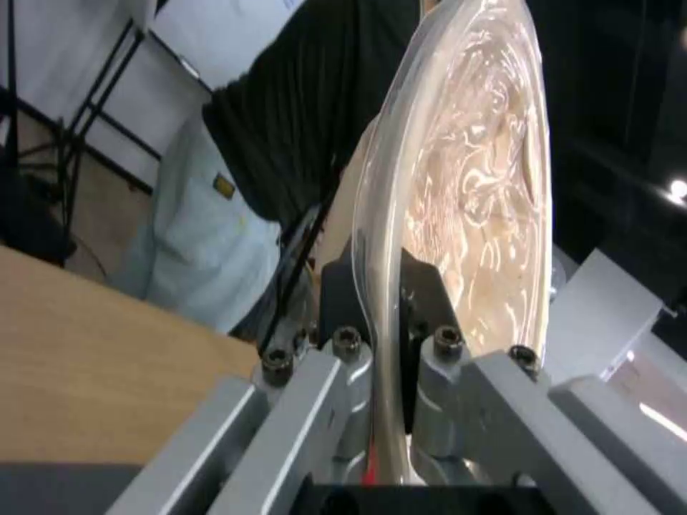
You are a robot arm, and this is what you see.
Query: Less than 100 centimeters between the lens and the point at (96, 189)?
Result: nope
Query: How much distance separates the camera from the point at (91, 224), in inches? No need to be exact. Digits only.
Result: 77
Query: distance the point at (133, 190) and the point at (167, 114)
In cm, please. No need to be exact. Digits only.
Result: 49
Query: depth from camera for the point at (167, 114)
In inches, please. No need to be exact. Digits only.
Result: 98
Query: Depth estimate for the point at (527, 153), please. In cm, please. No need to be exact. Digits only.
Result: 19
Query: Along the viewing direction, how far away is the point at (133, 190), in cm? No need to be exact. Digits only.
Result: 253
